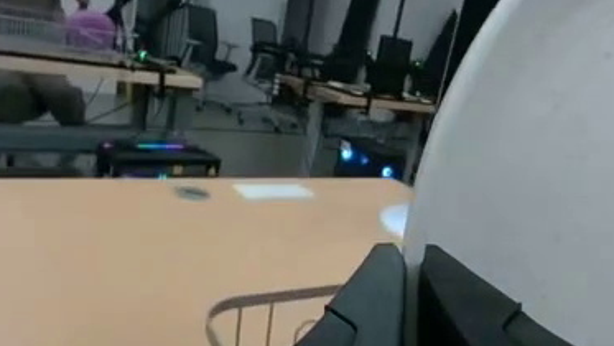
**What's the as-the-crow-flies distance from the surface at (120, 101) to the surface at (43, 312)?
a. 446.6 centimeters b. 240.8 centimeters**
b.

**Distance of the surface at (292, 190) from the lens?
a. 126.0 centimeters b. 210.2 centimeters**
a.

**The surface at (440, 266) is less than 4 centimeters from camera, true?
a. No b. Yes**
a.

